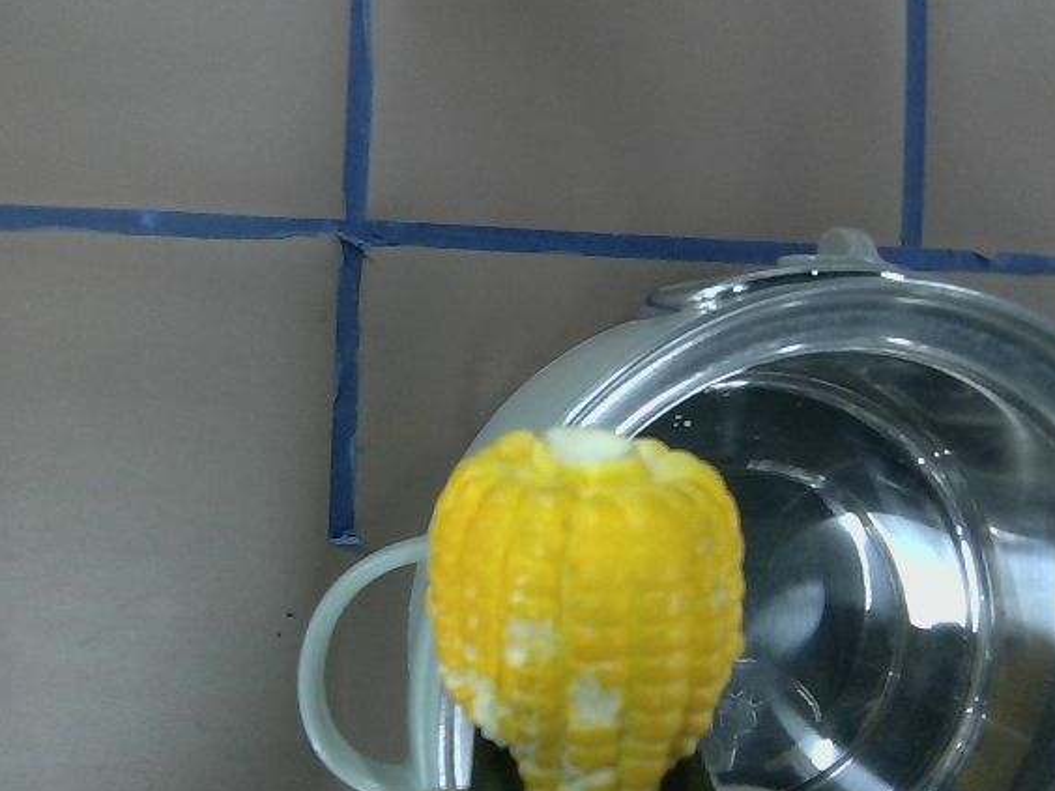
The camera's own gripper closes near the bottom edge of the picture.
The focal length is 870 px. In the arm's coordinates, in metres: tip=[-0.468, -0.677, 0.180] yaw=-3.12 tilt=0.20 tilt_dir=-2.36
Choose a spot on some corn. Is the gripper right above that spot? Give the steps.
Corn: pixel (586, 597)
Going straight down, the gripper lands at: (577, 753)
Gap right in the picture: about -0.005 m
Gap up in the picture: about 0.034 m
Picture right, in the arm's axes = (cos(yaw), sin(yaw)) = (cos(-3.12), sin(-3.12)) = (-1.000, -0.022)
Picture up, in the arm's axes = (-sin(yaw), cos(yaw)) = (0.022, -1.000)
Move = gap right * picture right + gap up * picture up = -0.005 * (-1.000, -0.022) + 0.034 * (0.022, -1.000) = (0.006, -0.034) m
Target = tip + move = (-0.468, -0.677) + (0.006, -0.034) = (-0.462, -0.711) m
Distance to move = sqrt(0.006^2 + (-0.034)^2) = 0.035 m
Lined up (within 0.02 m)? 0.035 >= 0.02, so no
